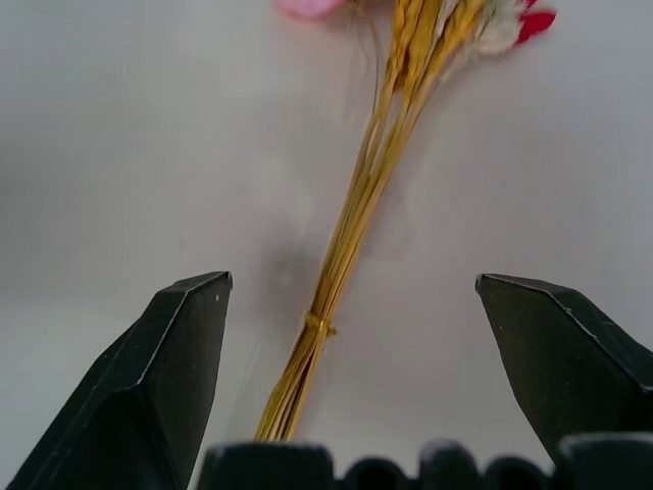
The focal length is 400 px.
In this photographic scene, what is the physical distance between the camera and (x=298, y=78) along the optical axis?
0.15 m

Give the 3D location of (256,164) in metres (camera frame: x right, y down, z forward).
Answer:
(-0.023, -0.029, 0.144)

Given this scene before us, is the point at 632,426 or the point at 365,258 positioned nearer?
the point at 632,426

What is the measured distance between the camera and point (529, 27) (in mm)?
148

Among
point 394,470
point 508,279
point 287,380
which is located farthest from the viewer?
point 287,380

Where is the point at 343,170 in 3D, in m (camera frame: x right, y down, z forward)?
(0.008, -0.027, 0.148)

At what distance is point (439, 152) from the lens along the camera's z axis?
0.502 feet

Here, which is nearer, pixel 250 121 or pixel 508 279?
pixel 508 279

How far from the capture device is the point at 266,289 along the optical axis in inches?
5.55

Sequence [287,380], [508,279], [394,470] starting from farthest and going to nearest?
[287,380], [508,279], [394,470]

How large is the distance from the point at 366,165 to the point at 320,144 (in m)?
0.02

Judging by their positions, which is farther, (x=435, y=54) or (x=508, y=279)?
(x=435, y=54)

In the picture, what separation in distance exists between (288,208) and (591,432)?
107mm

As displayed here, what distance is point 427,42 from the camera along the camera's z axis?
0.13m

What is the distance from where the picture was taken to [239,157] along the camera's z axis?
0.472 ft

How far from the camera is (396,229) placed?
149mm

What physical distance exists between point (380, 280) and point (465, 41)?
0.291ft

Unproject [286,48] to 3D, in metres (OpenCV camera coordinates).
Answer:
(-0.013, -0.073, 0.149)

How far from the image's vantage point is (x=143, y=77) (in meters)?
0.14

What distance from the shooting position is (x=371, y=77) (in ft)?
0.50

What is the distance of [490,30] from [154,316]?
0.14 metres

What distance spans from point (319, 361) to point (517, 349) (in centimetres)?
7.1

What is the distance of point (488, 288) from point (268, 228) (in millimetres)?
76
